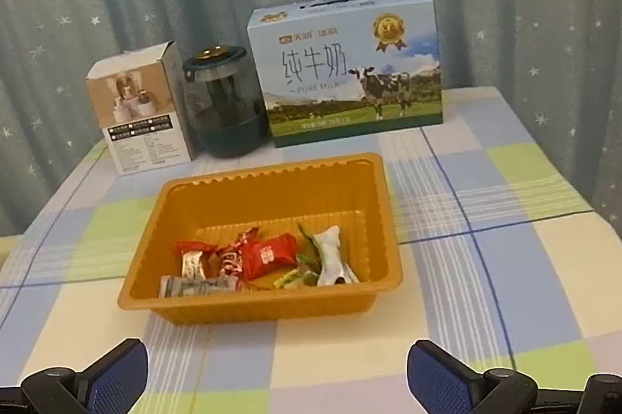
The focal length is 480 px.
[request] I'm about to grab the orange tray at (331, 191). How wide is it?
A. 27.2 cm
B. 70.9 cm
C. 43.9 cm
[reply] A.
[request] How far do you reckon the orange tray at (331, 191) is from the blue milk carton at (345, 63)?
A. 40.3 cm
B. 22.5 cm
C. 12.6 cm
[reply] B.
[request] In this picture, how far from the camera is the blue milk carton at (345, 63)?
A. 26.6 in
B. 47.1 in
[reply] A.
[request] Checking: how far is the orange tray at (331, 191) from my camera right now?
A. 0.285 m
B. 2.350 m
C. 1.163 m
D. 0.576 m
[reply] D.
